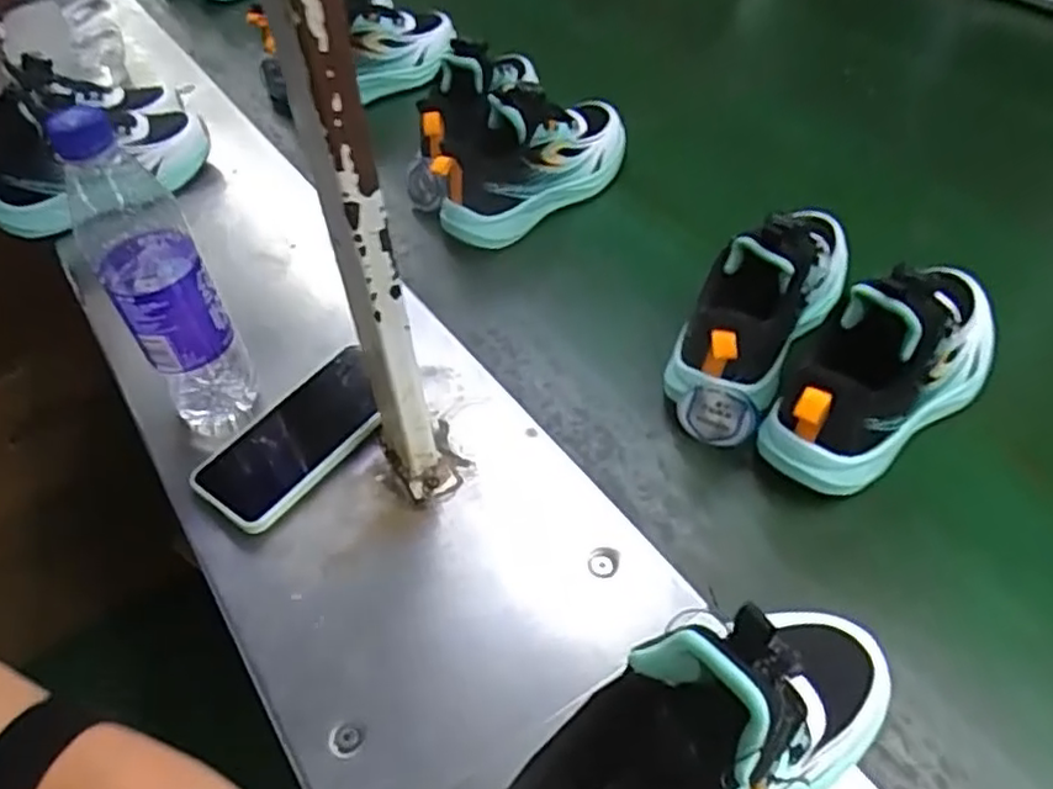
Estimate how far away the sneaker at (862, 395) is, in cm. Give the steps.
Opposite edges: (965, 270), (809, 489)
Physical span across the view: about 17.2 cm
Span in the image = sqrt((965 - 809)^2 + (489 - 270)^2) = 269 px
Focal length: about 780 px
Distance = focal length * physical span / span in the image = 780 * 17.2 / 269 = 49.9 cm
